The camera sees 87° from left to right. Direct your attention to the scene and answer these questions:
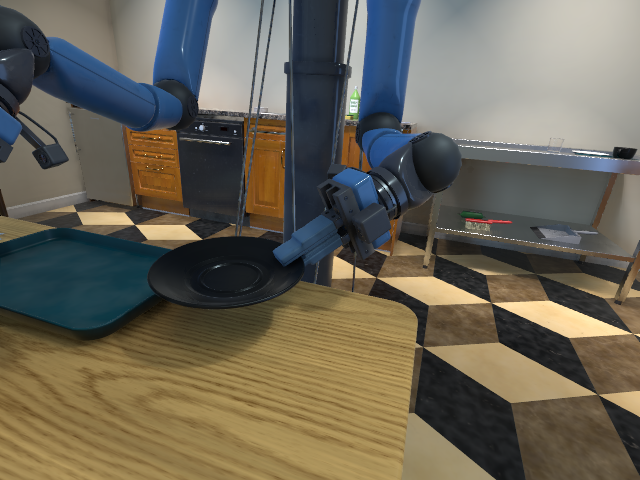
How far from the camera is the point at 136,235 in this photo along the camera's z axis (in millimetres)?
2529

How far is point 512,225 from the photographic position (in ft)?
7.628

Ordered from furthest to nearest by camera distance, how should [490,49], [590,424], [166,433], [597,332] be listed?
1. [490,49]
2. [597,332]
3. [590,424]
4. [166,433]

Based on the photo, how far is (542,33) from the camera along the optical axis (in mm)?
2226

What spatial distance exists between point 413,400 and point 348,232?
3.524ft

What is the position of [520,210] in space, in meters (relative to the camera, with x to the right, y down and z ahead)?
(1.556, -0.229, 2.615)

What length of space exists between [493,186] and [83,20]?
12.276 feet

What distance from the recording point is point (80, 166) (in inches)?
123.45

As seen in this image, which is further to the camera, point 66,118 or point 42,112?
point 66,118

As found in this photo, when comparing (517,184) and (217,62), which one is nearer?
(517,184)

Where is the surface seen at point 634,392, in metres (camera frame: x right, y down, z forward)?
(1.249, 0.605, 1.338)

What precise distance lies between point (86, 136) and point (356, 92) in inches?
92.89

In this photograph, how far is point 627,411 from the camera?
124.6 cm

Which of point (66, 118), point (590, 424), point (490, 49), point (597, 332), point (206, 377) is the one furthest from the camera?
point (66, 118)

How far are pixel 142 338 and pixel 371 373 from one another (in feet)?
0.750

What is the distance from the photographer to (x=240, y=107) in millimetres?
3062

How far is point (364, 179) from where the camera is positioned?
372 mm

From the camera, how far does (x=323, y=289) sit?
45.1 cm

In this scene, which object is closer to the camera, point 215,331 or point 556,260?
point 215,331

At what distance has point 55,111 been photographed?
2.852m

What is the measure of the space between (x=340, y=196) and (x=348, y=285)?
168.3 centimetres

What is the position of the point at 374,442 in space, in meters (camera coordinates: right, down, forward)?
(0.040, 0.149, 0.247)

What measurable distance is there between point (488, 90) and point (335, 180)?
2559 millimetres
